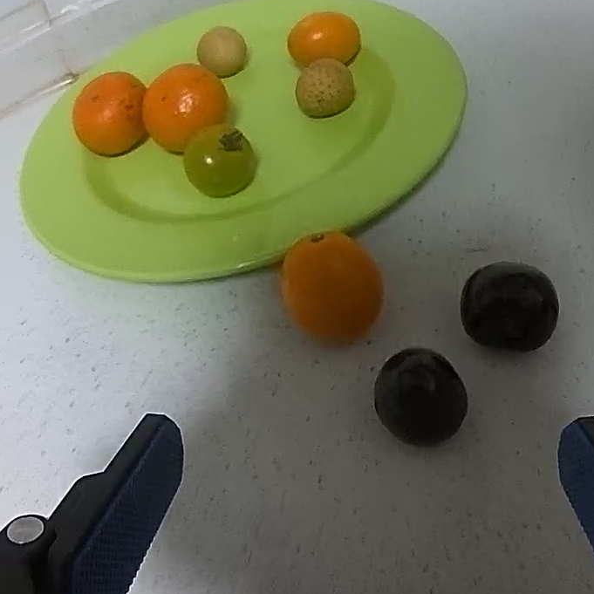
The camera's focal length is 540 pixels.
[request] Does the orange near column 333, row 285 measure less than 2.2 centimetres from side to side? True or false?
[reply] false
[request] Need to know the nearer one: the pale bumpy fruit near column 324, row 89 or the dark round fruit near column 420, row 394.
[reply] the dark round fruit
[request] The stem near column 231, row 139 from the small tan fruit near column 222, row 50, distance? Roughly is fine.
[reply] 9 centimetres
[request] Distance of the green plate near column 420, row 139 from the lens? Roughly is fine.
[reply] 20 centimetres
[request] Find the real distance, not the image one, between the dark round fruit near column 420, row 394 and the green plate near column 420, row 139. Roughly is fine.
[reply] 11 centimetres
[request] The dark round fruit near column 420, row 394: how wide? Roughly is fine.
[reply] 3 centimetres
